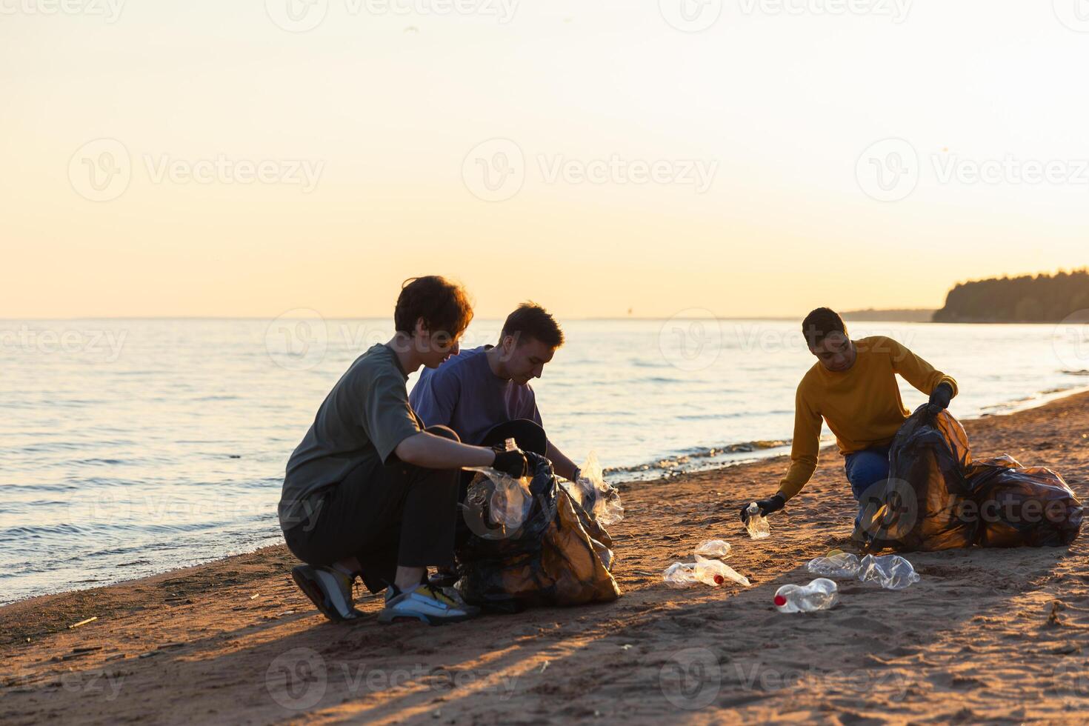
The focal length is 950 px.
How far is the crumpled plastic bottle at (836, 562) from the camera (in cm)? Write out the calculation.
Endpoints: (807, 562), (859, 568)
Real span: about 25.5 cm
Span in the image = sqrt((859 - 807)^2 + (568 - 562)^2) = 52 px
Distance from the camera = focal length * real span / span in the image = 950 * 25.5 / 52 = 465.9 cm
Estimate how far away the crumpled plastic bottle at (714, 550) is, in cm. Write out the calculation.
Endpoints: (694, 549), (731, 549)
Real span: about 20.5 cm
Span in the image = 731 - 694 = 37 px
Distance from the camera = focal length * real span / span in the image = 950 * 20.5 / 37 = 526.4 cm
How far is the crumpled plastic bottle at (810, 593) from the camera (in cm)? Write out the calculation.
Endpoints: (773, 601), (838, 591)
Real span: about 26.9 cm
Span in the image = sqrt((838 - 773)^2 + (601 - 591)^2) = 66 px
Distance from the camera = focal length * real span / span in the image = 950 * 26.9 / 66 = 387.2 cm
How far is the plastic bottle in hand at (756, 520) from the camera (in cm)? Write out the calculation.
Endpoints: (751, 502), (760, 539)
Real span: about 24.0 cm
Span in the image = sqrt((760 - 751)^2 + (539 - 502)^2) = 38 px
Distance from the camera = focal length * real span / span in the image = 950 * 24.0 / 38 = 600.0 cm
